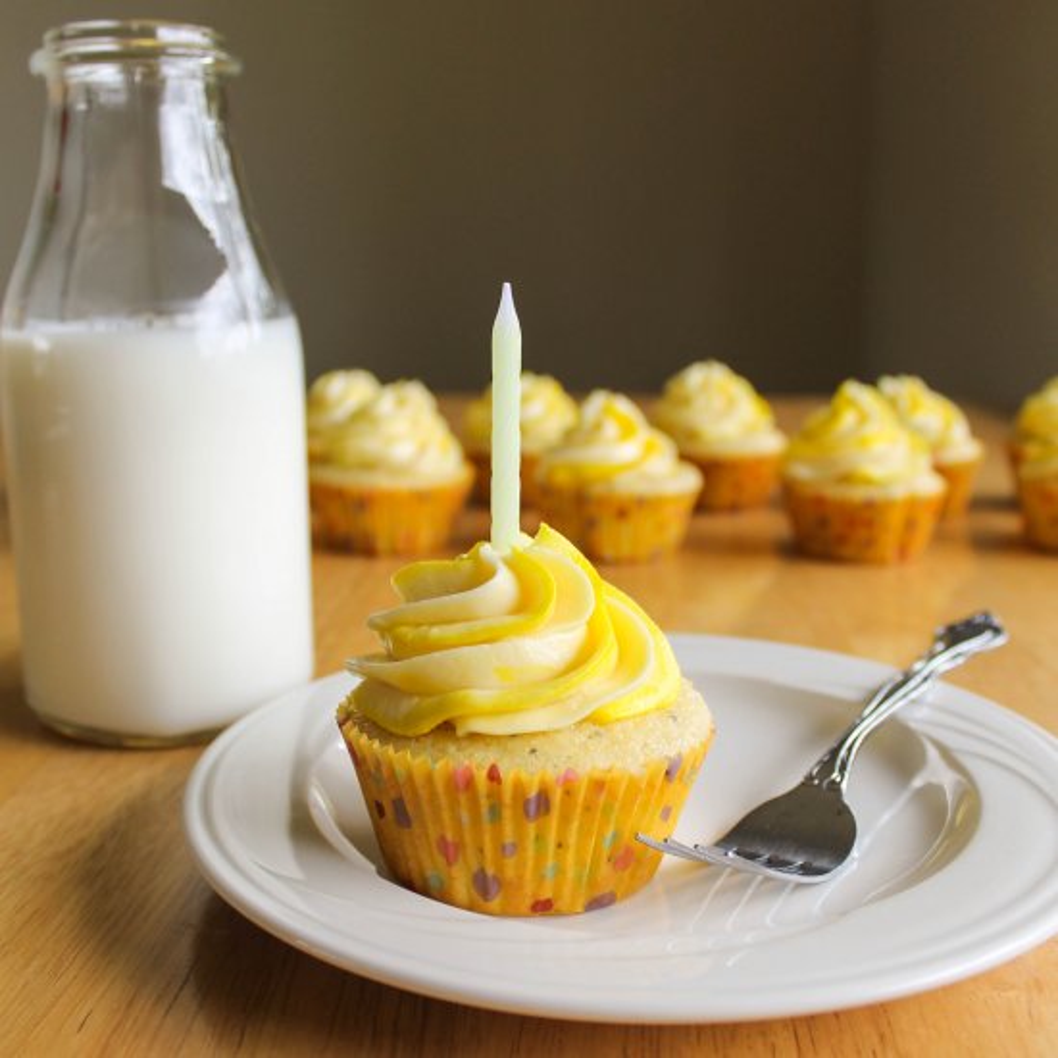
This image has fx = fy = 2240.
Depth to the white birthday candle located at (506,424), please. 41.3 cm
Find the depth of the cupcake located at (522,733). 41.8 cm
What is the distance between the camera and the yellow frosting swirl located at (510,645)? 42.1 cm
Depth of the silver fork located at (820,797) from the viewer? 45.3 cm
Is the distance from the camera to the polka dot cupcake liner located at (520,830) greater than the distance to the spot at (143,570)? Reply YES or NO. NO
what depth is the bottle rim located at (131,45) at 48.8 cm
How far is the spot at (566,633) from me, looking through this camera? 42.7 cm
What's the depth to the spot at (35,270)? 50.7 cm
